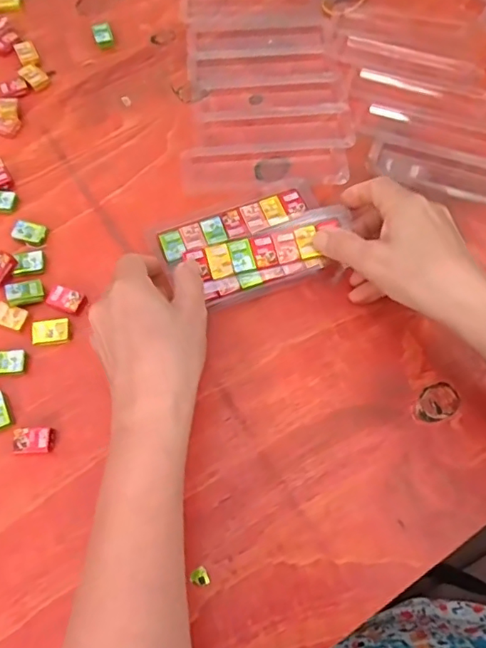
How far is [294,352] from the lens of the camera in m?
0.38

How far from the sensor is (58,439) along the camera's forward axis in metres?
0.35

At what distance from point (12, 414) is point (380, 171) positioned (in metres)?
0.34

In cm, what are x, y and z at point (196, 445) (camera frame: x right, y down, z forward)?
(-3.2, 8.2, 34.6)

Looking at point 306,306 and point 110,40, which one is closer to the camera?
point 306,306

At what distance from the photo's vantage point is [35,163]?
437mm

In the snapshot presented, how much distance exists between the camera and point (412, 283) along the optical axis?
313mm

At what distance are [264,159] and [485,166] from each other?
0.19 m

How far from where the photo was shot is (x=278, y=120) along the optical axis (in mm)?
456

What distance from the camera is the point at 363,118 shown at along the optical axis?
451 mm

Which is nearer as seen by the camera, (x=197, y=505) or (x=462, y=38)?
(x=197, y=505)

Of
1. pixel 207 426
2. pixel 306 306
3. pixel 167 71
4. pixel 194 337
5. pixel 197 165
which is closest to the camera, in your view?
pixel 194 337

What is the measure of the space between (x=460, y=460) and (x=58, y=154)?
398mm

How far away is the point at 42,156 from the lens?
44.1cm

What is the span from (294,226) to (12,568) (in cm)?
29.8

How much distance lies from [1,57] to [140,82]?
13.3cm

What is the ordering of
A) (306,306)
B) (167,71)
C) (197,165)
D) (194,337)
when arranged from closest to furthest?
(194,337), (306,306), (197,165), (167,71)

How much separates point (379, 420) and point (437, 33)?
0.39m

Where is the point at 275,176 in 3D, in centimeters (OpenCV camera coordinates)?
(2.7, -12.5, 43.3)

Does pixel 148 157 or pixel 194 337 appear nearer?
pixel 194 337

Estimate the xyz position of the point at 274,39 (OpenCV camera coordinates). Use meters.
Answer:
(0.030, -0.273, 0.492)

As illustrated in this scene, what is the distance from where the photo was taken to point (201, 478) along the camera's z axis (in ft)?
1.11

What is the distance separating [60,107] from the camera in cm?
46.2
